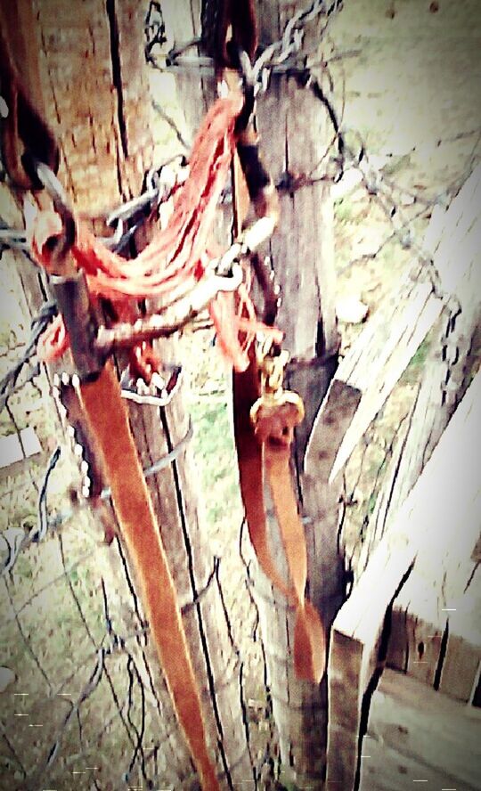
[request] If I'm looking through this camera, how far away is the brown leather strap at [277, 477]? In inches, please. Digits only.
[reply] 44.3
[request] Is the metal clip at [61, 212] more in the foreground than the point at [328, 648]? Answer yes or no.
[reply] yes
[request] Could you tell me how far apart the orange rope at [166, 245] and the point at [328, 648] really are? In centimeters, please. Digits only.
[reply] 47.9
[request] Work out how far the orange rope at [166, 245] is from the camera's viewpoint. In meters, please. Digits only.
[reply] 1.000
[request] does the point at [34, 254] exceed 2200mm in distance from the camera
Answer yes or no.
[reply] no
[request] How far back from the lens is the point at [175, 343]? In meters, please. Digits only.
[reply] 1.040
